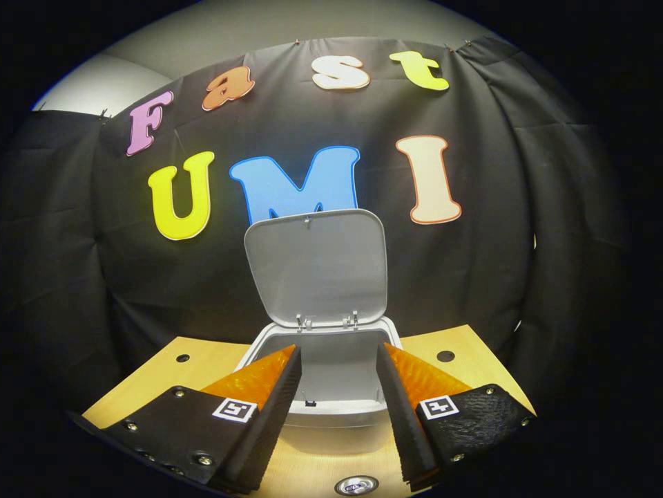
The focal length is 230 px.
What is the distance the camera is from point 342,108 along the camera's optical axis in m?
0.503

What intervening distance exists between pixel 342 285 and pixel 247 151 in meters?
0.496

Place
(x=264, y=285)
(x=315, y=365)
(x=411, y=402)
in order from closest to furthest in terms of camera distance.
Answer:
1. (x=411, y=402)
2. (x=264, y=285)
3. (x=315, y=365)

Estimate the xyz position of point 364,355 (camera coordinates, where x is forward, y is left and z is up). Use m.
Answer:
(0.322, -0.054, -0.198)

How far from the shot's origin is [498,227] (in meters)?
0.546

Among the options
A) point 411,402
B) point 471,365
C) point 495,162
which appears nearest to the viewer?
point 411,402

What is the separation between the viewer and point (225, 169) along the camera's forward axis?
1.762 ft

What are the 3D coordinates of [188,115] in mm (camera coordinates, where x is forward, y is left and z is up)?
(503, 499, 523)

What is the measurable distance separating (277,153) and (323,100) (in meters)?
0.229

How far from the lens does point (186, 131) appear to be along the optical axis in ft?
1.691

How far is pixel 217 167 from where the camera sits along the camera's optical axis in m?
0.536

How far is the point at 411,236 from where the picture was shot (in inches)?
22.37

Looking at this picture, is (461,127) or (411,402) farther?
(461,127)

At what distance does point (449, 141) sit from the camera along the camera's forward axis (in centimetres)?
50.8

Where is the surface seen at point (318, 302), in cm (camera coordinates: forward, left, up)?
(30.8, 2.0, -8.7)

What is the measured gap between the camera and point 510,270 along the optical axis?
56.9 cm

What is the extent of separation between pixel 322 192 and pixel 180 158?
0.496 m

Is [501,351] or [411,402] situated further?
[501,351]

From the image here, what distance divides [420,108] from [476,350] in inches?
33.14

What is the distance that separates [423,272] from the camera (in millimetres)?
587

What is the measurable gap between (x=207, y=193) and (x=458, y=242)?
74.2cm

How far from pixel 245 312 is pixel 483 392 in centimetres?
66.5

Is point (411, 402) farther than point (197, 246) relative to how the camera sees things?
No
